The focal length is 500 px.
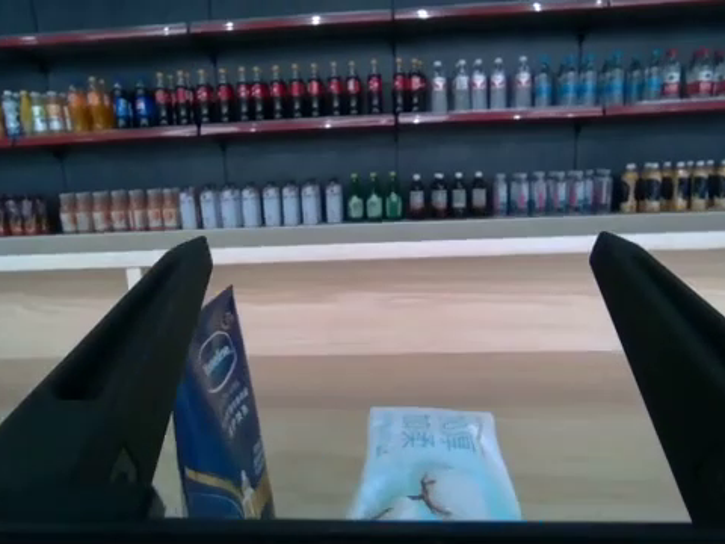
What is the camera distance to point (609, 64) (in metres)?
1.79

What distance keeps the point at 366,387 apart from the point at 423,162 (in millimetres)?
1611

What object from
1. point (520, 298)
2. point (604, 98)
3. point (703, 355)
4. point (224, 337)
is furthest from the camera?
point (604, 98)

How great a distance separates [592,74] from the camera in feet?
5.84

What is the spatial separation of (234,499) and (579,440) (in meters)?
0.34

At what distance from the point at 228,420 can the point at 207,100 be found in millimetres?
1955

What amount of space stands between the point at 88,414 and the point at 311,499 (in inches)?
13.34

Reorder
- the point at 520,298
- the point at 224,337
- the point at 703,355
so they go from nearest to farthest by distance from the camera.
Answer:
the point at 703,355 → the point at 224,337 → the point at 520,298

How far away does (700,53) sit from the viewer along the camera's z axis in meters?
1.75

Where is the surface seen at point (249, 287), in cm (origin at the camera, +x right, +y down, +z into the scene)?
(-13.8, 1.9, 60.4)

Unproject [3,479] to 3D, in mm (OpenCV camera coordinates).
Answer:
(-46, 27, 63)

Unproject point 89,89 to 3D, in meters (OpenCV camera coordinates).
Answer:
(-1.088, -0.727, 1.955)

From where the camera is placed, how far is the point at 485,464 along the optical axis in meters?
0.28

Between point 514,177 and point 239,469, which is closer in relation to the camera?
point 239,469

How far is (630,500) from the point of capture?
34.8 cm

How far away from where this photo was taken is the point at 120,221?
1994 mm

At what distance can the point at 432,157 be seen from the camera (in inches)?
79.36

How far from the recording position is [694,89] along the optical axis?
1.73 metres

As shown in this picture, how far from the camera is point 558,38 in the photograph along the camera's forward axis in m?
1.84

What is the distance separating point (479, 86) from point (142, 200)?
4.559 ft

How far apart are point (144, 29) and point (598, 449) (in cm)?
202.5

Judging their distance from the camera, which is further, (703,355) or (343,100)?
(343,100)

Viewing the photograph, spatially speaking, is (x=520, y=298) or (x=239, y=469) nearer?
(x=239, y=469)
